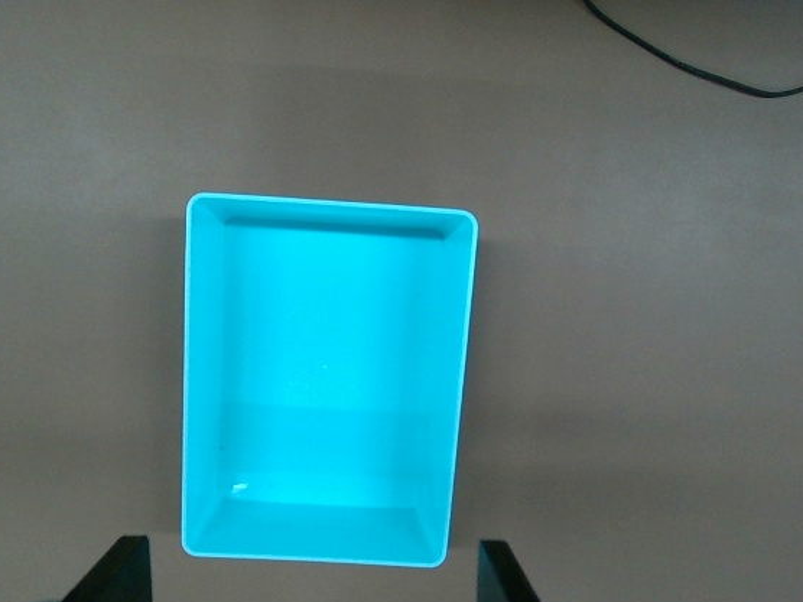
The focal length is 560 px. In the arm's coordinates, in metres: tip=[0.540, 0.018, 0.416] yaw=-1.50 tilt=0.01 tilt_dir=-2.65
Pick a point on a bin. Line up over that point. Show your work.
Bin: at (327, 378)
Going straight down, the gripper lands at: (339, 357)
Gap right in the image ≈ -0.013 m
Gap up in the image ≈ -0.021 m
Image right, in the arm's axes = (cos(yaw), sin(yaw)) = (cos(-1.50), sin(-1.50)) = (0.071, -0.997)
Image up, in the arm's axes = (-sin(yaw), cos(yaw)) = (0.997, 0.071)
Move = gap right * image right + gap up * image up = -0.013 * (0.071, -0.997) + (-0.021) * (0.997, 0.071) = (-0.022, 0.011) m
Target = tip + move = (0.540, 0.018) + (-0.022, 0.011) = (0.518, 0.029) m
Length of the move = sqrt((-0.022)^2 + 0.011^2) = 0.025 m
Lined up before the move (within 0.02 m)? 0.025 >= 0.02, so no
